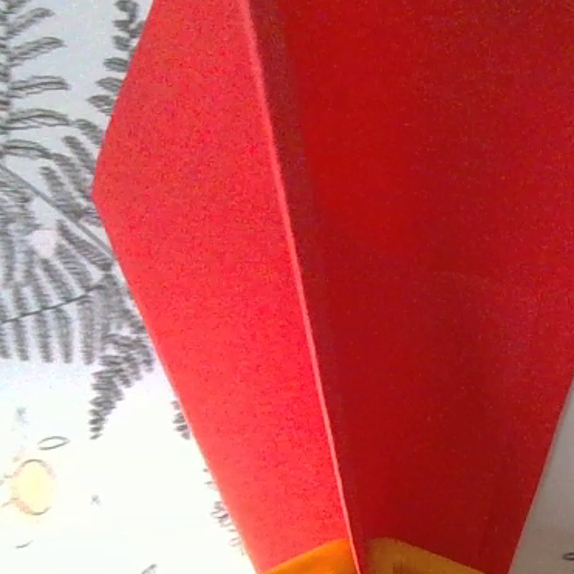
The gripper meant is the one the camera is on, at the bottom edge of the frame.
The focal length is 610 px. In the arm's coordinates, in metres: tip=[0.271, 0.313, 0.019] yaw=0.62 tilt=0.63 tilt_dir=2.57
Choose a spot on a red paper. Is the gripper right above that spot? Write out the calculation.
Red paper: pixel (416, 138)
Going straight down, the gripper lands at: (373, 561)
Offset right in the picture ≈ 0.010 m
Offset up in the picture ≈ 0.068 m
Picture right, in the arm's axes = (cos(yaw), sin(yaw)) = (cos(0.62), sin(0.62)) = (0.814, 0.581)
Picture up, in the arm's axes = (-sin(yaw), cos(yaw)) = (-0.581, 0.814)
Move = offset right × picture right + offset up × picture up = 0.010 × (0.814, 0.581) + 0.068 × (-0.581, 0.814) = (-0.031, 0.061) m
Goal = tip + move = (0.271, 0.313) + (-0.031, 0.061) = (0.240, 0.374) m
Distance to move = √((-0.031)² + 0.061²) = 0.068 m
Lined up (within 0.02 m)? 0.068 ≥ 0.02, so no
